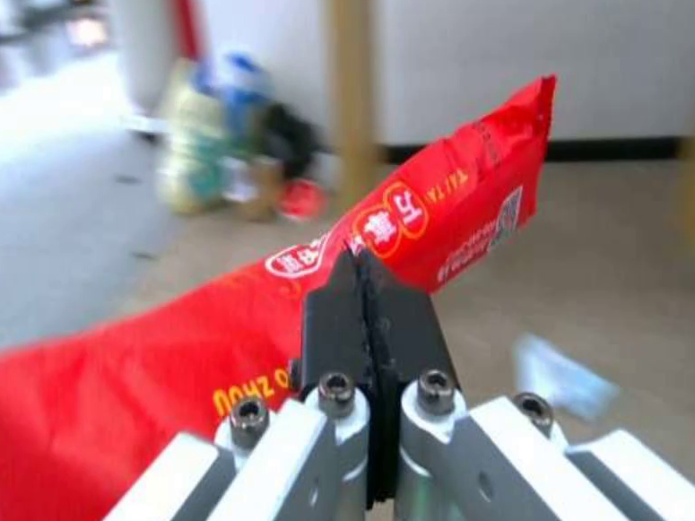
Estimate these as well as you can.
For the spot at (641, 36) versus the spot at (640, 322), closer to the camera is the spot at (640, 322).
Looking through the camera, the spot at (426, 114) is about 1.30 meters away.
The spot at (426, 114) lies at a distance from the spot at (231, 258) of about 0.65 meters.
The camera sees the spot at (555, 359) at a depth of 0.71 meters.
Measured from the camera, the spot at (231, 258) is 1.06 meters away.
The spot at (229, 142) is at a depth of 1.19 meters.
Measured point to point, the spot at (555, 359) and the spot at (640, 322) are 0.20 meters apart.
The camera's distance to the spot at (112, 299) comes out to 0.97 meters.
